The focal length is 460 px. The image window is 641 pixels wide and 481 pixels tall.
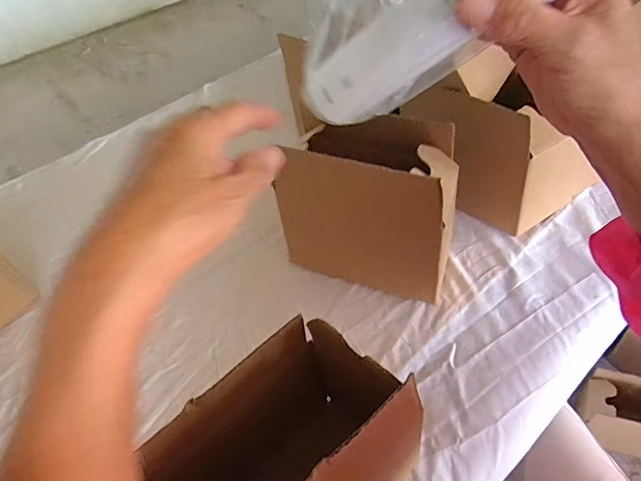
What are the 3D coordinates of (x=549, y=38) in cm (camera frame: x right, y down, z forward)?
(10.5, -9.3, 20.5)

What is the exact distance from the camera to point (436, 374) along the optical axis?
1.432 ft

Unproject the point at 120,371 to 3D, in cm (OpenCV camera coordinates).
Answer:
(-7.2, 4.7, 17.3)

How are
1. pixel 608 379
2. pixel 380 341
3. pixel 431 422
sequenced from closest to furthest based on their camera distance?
pixel 431 422
pixel 380 341
pixel 608 379

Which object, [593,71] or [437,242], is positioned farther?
[437,242]

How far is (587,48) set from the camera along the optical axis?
20.3 centimetres

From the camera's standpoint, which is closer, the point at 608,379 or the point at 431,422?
the point at 431,422

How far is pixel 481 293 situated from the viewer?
488mm

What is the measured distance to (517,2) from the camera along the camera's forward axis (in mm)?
202

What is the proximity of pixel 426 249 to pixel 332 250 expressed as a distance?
0.111 metres

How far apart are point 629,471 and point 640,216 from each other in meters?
0.977

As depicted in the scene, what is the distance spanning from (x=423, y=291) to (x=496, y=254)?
0.374 feet

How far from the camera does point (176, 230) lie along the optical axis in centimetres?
19.0

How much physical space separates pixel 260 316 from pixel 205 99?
0.533 meters

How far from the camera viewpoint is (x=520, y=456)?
15.86 inches

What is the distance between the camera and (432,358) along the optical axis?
17.69 inches

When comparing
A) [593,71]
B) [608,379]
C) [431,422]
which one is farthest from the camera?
[608,379]

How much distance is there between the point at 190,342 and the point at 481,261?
0.331m

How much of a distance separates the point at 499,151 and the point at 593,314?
19.6 cm

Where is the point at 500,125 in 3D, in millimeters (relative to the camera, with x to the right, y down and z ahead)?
(177, -113, 442)

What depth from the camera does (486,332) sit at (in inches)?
18.18

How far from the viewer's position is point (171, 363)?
48.2cm
